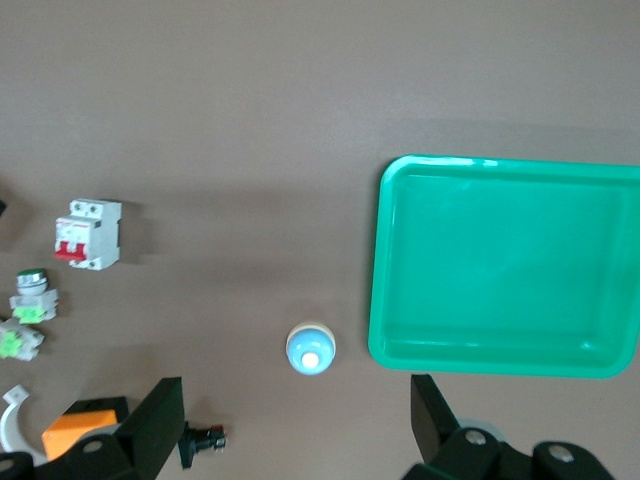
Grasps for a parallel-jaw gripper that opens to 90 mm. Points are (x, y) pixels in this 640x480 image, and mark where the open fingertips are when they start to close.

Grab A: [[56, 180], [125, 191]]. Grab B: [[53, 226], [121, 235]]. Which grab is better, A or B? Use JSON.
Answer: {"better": "B", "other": "misses"}

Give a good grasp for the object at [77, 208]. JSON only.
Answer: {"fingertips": [[56, 213], [119, 251]]}

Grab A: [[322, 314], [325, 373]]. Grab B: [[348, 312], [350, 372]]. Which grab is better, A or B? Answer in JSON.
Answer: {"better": "A", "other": "misses"}

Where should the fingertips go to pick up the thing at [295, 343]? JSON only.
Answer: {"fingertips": [[279, 343], [342, 347]]}

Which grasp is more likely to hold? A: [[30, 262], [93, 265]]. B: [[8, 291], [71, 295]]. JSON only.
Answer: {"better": "B", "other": "slips"}

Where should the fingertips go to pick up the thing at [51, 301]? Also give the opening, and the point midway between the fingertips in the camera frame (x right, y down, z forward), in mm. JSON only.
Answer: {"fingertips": [[17, 292], [63, 292]], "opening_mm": 59, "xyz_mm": [-360, 65, 488]}

